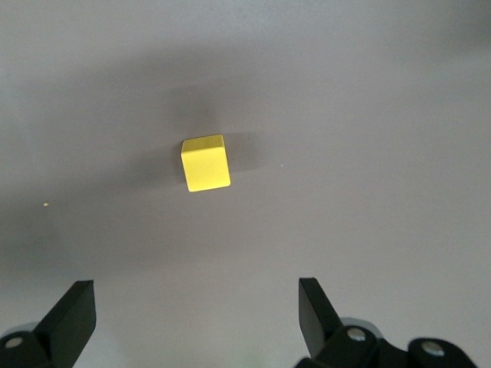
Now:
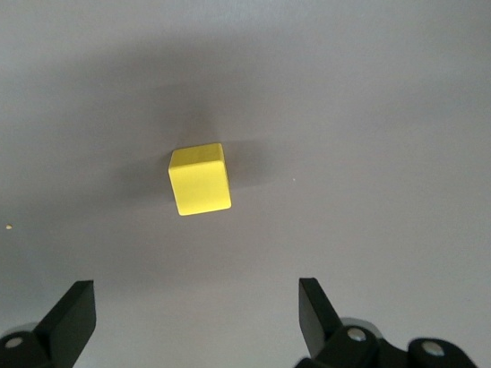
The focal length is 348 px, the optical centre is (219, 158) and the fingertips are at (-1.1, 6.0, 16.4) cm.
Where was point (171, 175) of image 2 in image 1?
[183, 158]
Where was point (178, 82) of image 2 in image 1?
[189, 85]
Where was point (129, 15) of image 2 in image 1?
[149, 31]
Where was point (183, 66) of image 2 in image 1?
[192, 71]
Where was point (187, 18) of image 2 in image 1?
[196, 34]
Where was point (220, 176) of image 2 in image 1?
[222, 160]
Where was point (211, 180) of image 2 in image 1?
[215, 163]
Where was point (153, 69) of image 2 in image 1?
[168, 73]
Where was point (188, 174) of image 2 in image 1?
[196, 157]
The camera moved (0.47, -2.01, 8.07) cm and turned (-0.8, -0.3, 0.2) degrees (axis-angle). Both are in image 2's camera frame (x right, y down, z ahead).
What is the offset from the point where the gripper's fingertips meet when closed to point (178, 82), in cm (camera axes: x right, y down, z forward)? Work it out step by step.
Match in image 1: (189, 85)
Lens distortion: small
Without the rotation = (189, 85) rotated by (0.8, 0.3, -0.2) degrees = (190, 80)
Disparity in x = 190 - 178 = 12 px
Pixels from centre = 190 - 219 = -29 px
Depth = (focal length * move right - pixels from centre * move ahead) / disparity = (348 * 0.47 - (-29) * 8.07) / 12 = (163.56 - (-234.03)) / 12 = 397.59 / 12 = 33.1 cm
Right of the camera = (x - centre x) * depth / focal length = (178 - 219) * 33.1 / 348 = -3.9 cm
Down from the camera = (y - centre y) * depth / focal length = (82 - 158) * 33.1 / 348 = -7.2 cm
From the fingertips = (right, down, depth) - fingertips = (-3.9, -7.2, 33.1) - (-1.1, 6.0, 16.4) = (-2.8, -13.2, 16.7) cm
Between the fingers? no
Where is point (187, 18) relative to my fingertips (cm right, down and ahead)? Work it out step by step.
Match in image 1: (196, 34)
Lens distortion: small
Without the rotation = (196, 34) rotated by (0.8, 0.3, -0.2) degrees = (197, 29)
Disparity in y = 29 - 18 = 11 px
Pixels from centre = 29 - 158 = -129 px
Depth = (focal length * move down - pixels from centre * move ahead) / disparity = (348 * (-2.01) - (-129) * 8.07) / 11 = (-699.48 - (-1041.03)) / 11 = 341.55 / 11 = 31.1 cm
Right of the camera = (x - centre x) * depth / focal length = (187 - 219) * 31.1 / 348 = -2.9 cm
Down from the camera = (y - centre y) * depth / focal length = (18 - 158) * 31.1 / 348 = -12.5 cm
From the fingertips = (right, down, depth) - fingertips = (-2.9, -12.5, 31.1) - (-1.1, 6.0, 16.4) = (-1.8, -18.5, 14.7) cm
Between the fingers? no
